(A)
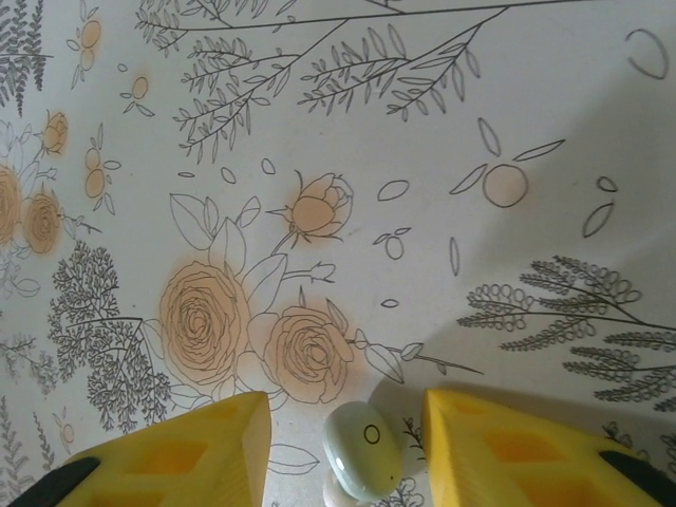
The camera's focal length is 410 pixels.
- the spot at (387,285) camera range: 4 inches
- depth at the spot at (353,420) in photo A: 4 inches
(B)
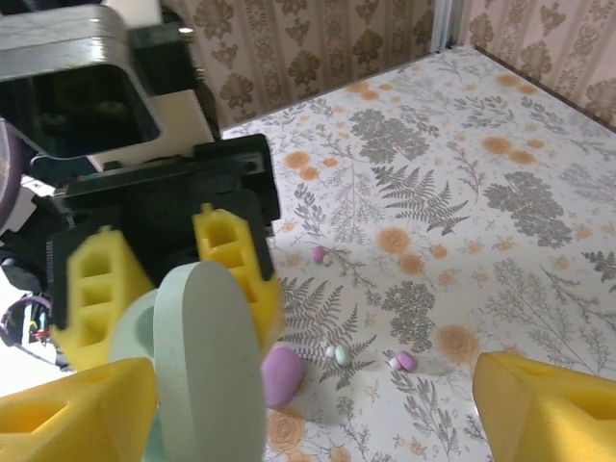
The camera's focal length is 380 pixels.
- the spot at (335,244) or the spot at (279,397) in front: the spot at (279,397)
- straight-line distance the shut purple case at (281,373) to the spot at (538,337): 10 inches
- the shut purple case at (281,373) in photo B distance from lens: 14 inches
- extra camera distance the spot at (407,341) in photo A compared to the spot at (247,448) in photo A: 1 inch
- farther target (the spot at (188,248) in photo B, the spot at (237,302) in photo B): the spot at (188,248) in photo B
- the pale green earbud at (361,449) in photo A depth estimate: 3 inches
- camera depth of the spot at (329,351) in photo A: 4 inches
